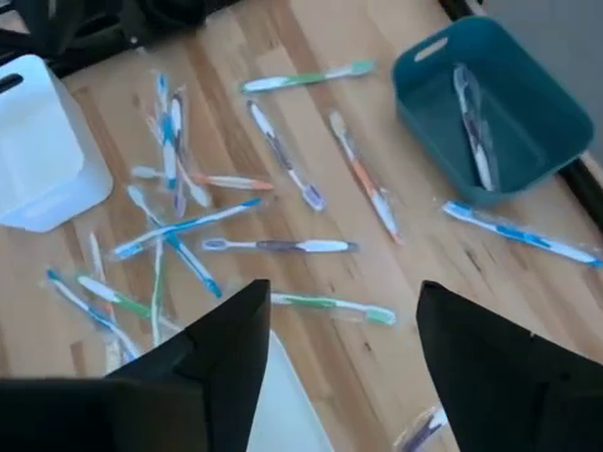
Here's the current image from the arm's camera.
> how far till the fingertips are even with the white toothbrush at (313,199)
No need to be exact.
~39 centimeters
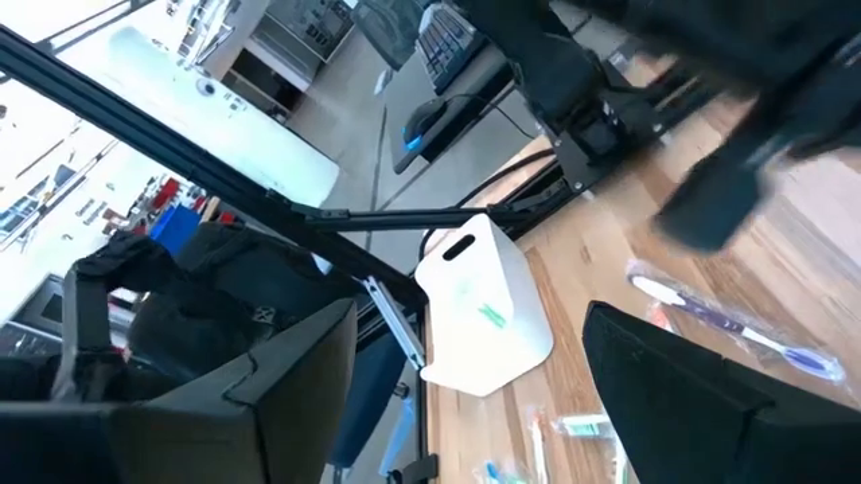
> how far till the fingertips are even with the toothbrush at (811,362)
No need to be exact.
~16 centimeters
